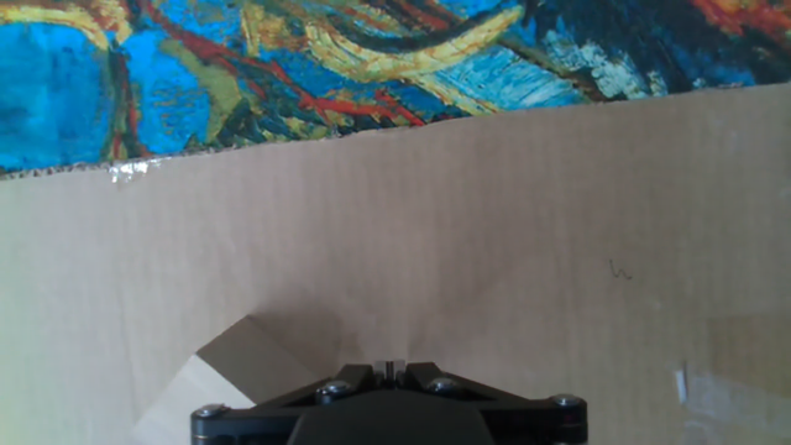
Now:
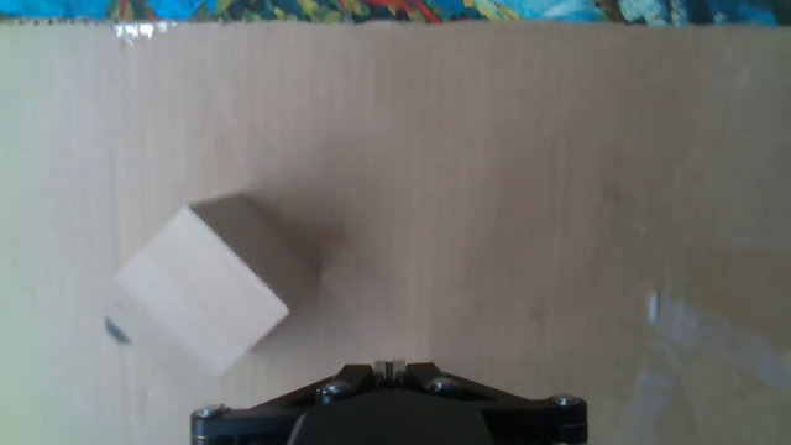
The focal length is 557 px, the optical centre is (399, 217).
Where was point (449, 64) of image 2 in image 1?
[437, 164]
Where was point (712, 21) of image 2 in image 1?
[692, 88]
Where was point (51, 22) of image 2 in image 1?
[49, 172]
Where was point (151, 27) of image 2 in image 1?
[145, 165]
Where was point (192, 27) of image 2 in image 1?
[184, 160]
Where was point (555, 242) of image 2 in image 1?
[569, 327]
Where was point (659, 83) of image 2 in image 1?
[649, 156]
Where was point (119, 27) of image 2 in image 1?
[114, 169]
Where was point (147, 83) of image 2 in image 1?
[146, 218]
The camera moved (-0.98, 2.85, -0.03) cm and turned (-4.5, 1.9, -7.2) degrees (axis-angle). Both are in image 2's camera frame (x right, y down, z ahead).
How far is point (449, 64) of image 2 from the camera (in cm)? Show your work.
In image 1: (437, 164)
Lens distortion: small
With the camera's turn undone = (437, 164) rotated by (4.5, -1.9, 7.2) degrees = (428, 124)
Shift in y = 124 − 64 = 60 px
Pixels from centre = 124 − 217 = -93 px
Depth = (focal length × move down − pixels from centre × move ahead) / shift = (557 × 2.85 − (-93) × (-0.03)) / 60 = (1587.45 − 2.79) / 60 = 1584.66 / 60 = 26.4 cm
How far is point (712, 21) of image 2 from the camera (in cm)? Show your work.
In image 1: (692, 88)
Lens distortion: small
With the camera's turn undone = (692, 88) rotated by (4.5, -1.9, 7.2) degrees = (691, 81)
Shift in y = 81 − 21 = 60 px
Pixels from centre = 81 − 217 = -136 px
Depth = (focal length × move down − pixels from centre × move ahead) / shift = (557 × 2.85 − (-136) × (-0.03)) / 60 = (1587.45 − 4.08) / 60 = 1583.37 / 60 = 26.4 cm
